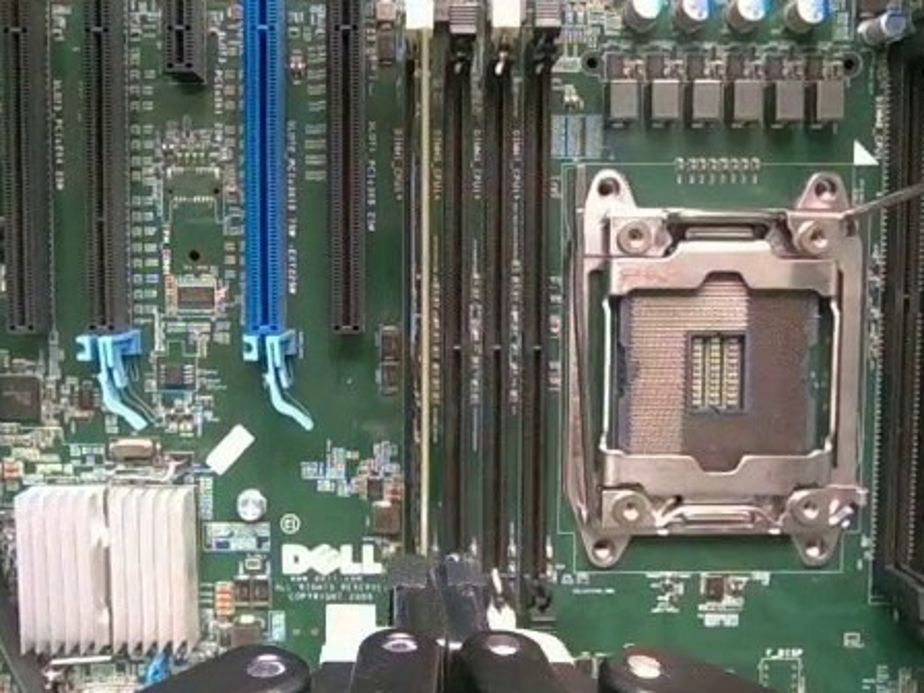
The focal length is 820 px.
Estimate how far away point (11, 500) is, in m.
0.215
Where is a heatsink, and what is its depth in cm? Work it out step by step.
Position in the image: (106, 555)
Edge pixels: (17, 571), (196, 566)
Span in the image = √((196 - 17)² + (571 - 566)²) = 179 px
True span ≈ 4.5 cm
Distance from the camera = focal length · true span / span in the image = 820 · 4.5 / 179 = 20.6 cm
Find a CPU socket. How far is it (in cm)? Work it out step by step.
Position in the image: (714, 324)
Edge pixels: (714, 211), (714, 535)
Span in the image = 535 - 211 = 324 px
True span ≈ 8.3 cm
Distance from the camera = focal length · true span / span in the image = 820 · 8.3 / 324 = 21.0 cm
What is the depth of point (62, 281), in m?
0.212
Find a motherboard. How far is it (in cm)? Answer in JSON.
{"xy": [260, 143], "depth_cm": 20.2}
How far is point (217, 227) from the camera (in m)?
0.211
